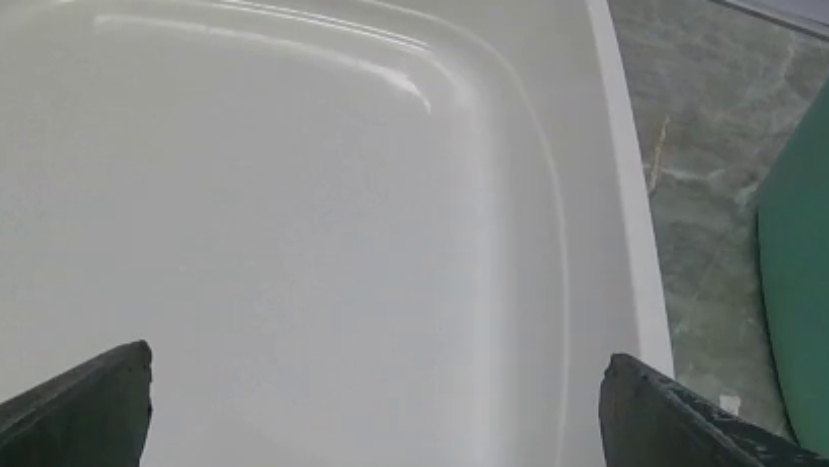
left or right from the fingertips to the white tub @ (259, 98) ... Left.
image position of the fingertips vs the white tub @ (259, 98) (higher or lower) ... Lower.
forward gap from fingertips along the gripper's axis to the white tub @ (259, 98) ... 193 millimeters.
